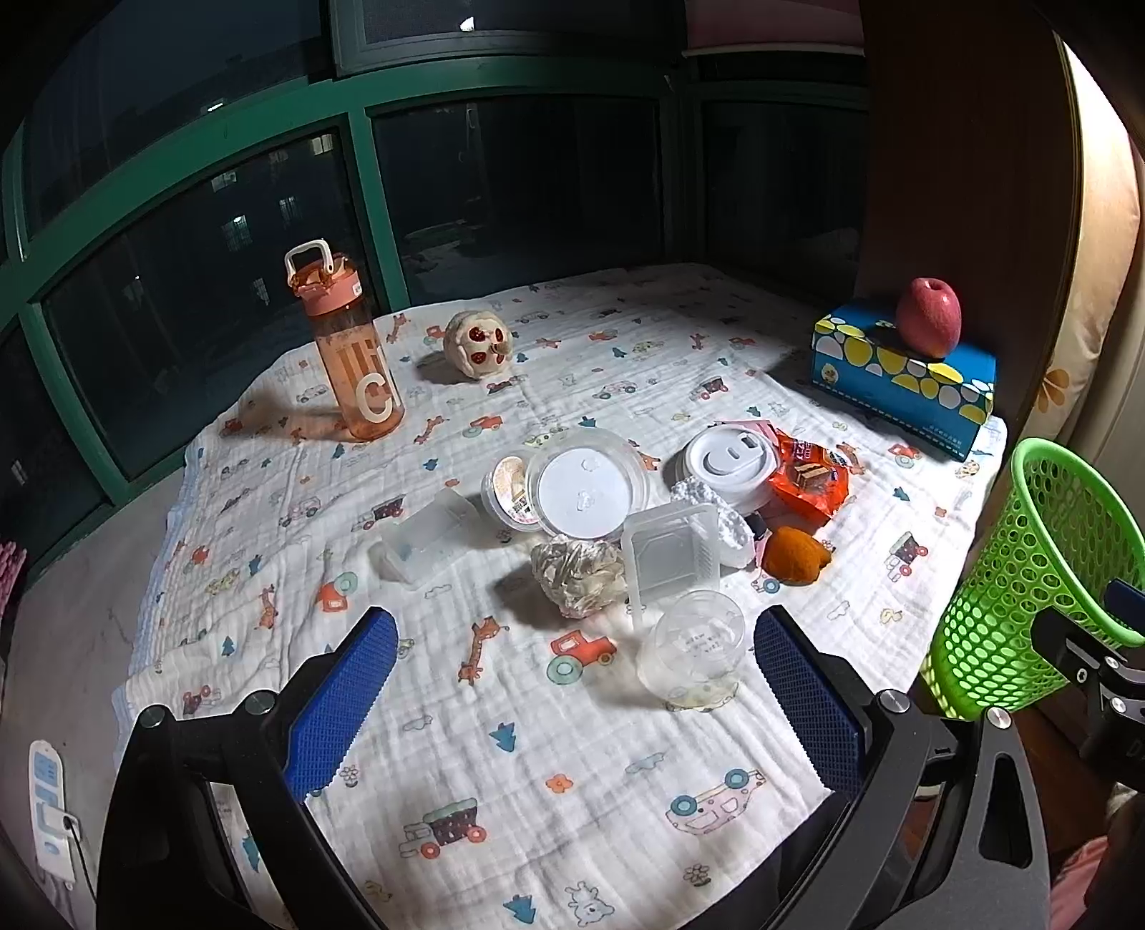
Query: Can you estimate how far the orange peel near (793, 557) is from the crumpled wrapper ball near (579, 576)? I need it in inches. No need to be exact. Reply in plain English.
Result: The estimated distance from the orange peel to the crumpled wrapper ball is 6 in.
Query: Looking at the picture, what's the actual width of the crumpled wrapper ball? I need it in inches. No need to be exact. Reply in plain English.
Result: The estimated width of the crumpled wrapper ball is 2 in.
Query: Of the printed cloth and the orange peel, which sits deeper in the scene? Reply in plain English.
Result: In this photo, of the printed cloth and the orange peel, the more distant one is the orange peel.
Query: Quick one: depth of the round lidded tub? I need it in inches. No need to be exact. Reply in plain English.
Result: Measured from the camera, the round lidded tub is 14 in away.
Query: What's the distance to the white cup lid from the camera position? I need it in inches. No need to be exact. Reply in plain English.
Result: Seen from the camera, the white cup lid lies at a depth of 14 in.
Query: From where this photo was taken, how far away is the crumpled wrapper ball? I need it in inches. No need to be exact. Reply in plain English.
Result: Seen from the camera, the crumpled wrapper ball lies at a depth of 10 in.
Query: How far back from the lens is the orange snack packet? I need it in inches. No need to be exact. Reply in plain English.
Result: Seen from the camera, the orange snack packet lies at a depth of 12 in.
